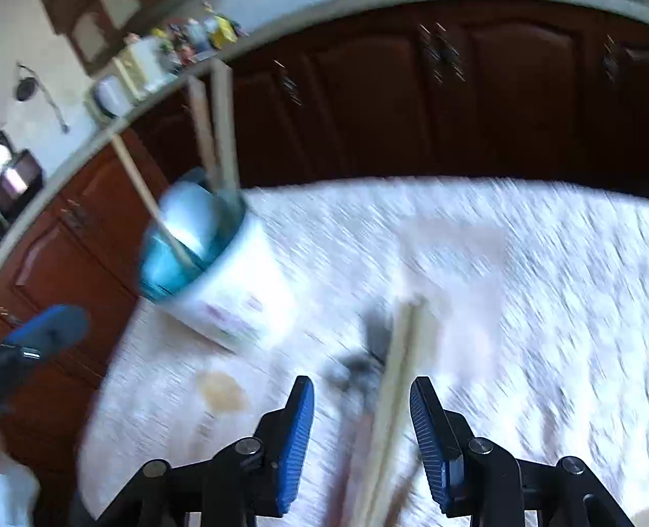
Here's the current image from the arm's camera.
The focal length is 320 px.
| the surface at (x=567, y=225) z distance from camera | 8 inches |
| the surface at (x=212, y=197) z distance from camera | 10 inches |
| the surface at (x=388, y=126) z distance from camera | 31 inches |
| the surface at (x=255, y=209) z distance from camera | 15 inches |
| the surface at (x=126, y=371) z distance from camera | 13 inches |
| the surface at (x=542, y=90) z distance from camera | 21 inches |
